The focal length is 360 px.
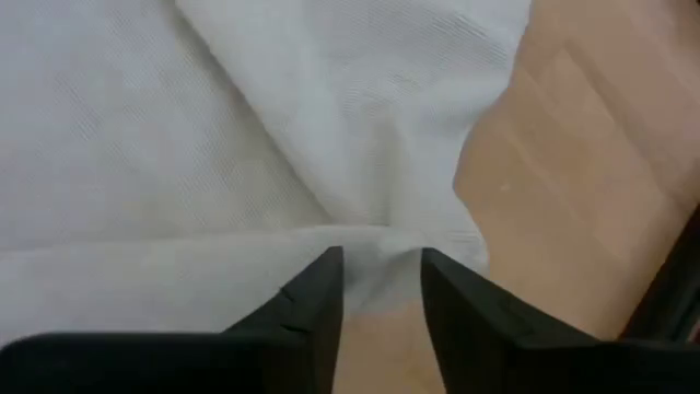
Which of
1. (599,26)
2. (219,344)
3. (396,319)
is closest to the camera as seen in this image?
(219,344)

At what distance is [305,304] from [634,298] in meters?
0.267

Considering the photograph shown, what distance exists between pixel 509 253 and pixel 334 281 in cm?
17.0

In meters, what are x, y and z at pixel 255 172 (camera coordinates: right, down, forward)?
(-0.048, -0.013, 0.177)

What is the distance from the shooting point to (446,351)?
0.274 ft

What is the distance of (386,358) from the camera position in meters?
0.194

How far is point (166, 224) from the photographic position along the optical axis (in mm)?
166

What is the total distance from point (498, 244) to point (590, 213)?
0.074 metres

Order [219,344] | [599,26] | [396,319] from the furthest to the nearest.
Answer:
1. [599,26]
2. [396,319]
3. [219,344]

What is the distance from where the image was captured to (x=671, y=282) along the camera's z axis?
0.234 metres

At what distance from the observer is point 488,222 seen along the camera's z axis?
214 millimetres

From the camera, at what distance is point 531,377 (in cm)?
5.2

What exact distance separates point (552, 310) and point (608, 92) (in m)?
0.155

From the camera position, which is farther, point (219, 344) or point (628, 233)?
point (628, 233)

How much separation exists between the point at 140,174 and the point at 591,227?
0.268 meters

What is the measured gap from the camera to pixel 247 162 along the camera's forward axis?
0.581 feet

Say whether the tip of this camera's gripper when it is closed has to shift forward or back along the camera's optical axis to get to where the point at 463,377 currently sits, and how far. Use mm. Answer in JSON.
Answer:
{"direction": "back", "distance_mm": 34}

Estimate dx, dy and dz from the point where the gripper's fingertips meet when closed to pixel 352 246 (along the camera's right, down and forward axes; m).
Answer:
(-0.010, 0.002, 0.042)

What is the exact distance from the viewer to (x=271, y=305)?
0.218ft

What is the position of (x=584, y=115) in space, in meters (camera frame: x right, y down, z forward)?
(0.158, -0.056, 0.238)

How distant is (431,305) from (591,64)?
0.788 feet

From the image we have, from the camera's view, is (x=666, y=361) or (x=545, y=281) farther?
(x=545, y=281)

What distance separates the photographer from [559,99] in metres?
0.233

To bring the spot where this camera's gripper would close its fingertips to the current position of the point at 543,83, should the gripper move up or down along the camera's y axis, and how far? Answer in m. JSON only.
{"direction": "up", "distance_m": 0.094}

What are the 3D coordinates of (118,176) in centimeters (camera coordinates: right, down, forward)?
(-10.8, -1.0, 16.3)

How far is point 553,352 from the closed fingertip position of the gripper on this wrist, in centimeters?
6.4

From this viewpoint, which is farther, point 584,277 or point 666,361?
point 584,277
